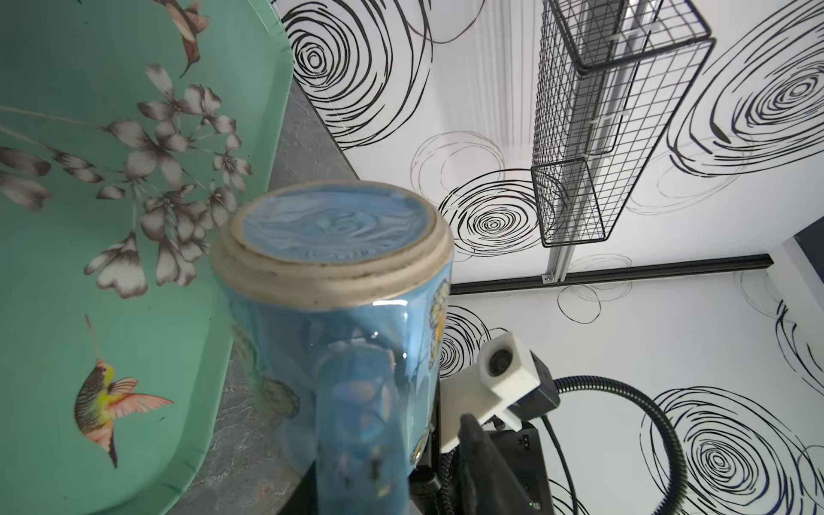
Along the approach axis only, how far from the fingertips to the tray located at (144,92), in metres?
It's 0.172 m.
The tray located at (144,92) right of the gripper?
Nope.
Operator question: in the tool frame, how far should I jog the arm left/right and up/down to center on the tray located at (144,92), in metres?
Shift 0.183 m left and 0.097 m up.
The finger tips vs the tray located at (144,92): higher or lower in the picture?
The finger tips are lower in the picture.
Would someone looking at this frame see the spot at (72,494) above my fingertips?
Nope.
